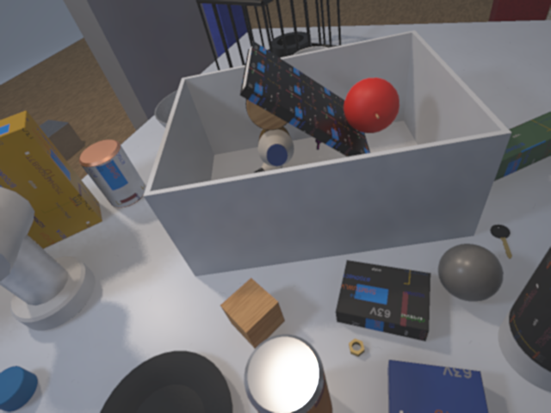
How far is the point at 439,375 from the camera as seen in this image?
33.7 cm

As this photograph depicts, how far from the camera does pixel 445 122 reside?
1.600 ft

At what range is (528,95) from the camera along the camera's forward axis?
0.66 meters

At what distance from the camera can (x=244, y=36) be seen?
117.2 centimetres

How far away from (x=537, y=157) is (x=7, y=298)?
2.844 feet

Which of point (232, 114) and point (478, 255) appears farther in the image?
point (232, 114)

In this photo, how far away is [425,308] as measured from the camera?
38.5 cm

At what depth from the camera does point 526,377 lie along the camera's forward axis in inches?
13.48

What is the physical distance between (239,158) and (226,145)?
4.1cm

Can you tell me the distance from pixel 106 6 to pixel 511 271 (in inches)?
68.52

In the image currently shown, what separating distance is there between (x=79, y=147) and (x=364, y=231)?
8.750 feet

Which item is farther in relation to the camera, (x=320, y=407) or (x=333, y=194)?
(x=333, y=194)

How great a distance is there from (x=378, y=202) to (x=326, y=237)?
8.4 centimetres

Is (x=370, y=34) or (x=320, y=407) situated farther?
(x=370, y=34)

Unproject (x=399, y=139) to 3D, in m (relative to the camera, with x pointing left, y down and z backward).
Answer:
(-0.232, -0.124, -0.637)

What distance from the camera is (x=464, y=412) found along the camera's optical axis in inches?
12.31

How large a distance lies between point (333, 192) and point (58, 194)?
0.46m

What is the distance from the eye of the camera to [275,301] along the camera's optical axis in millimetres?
401

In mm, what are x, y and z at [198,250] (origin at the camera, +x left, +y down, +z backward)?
(105, 60, -467)

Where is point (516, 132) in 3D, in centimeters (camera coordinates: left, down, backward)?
(-37.8, -11.5, -53.6)

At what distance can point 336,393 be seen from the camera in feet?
1.21

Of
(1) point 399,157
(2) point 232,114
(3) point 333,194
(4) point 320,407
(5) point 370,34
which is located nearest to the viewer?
(4) point 320,407

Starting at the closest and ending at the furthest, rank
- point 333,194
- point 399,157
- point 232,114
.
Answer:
point 399,157 < point 333,194 < point 232,114
